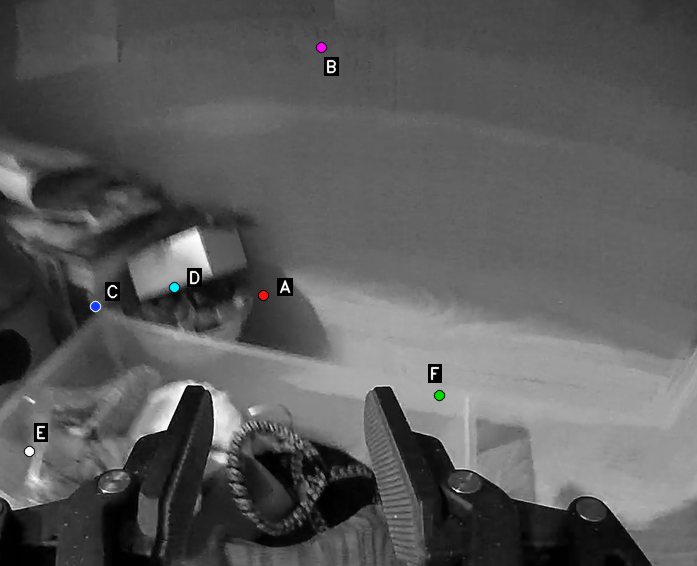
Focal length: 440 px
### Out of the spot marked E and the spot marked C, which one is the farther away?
the spot marked C

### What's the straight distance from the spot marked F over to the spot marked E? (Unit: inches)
9.6 inches

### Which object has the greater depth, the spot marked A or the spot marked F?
the spot marked A

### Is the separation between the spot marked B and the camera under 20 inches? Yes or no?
yes

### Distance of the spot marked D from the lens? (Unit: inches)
12.1 inches

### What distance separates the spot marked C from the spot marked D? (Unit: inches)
2.6 inches

